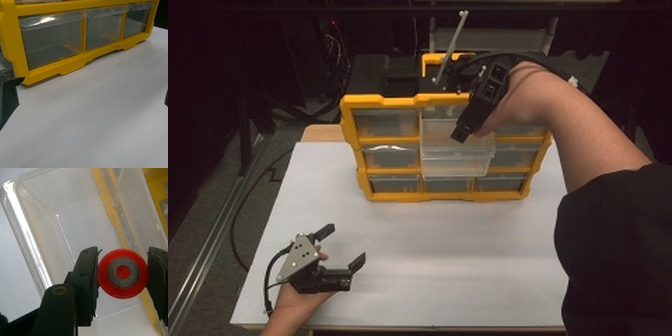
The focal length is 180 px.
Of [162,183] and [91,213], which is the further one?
[91,213]

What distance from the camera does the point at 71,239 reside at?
39.1cm

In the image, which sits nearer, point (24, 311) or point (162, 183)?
point (162, 183)

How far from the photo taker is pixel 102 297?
38.8 cm

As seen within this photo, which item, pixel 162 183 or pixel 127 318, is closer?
pixel 162 183

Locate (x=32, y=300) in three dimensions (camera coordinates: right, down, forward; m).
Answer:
(-0.107, 0.102, 0.393)

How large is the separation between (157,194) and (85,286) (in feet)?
0.517

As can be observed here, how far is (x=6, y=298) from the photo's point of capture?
39.5cm

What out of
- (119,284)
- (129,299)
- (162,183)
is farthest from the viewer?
(129,299)

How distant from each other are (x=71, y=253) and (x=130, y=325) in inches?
8.10

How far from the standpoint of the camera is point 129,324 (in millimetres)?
386

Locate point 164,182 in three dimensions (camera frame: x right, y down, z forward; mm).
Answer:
(88, -75, 187)

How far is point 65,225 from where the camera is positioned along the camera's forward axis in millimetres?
392

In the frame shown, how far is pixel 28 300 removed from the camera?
1.291ft

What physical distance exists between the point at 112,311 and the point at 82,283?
34.2 cm

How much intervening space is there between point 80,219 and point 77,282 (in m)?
0.327

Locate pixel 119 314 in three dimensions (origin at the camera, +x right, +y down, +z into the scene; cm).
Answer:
(7.8, 13.7, 38.7)

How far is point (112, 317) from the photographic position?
0.388 metres

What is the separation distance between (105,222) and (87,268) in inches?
12.57

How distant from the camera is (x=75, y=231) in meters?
0.391

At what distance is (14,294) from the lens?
39.4 centimetres

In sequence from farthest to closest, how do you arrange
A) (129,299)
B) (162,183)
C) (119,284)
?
(129,299)
(162,183)
(119,284)
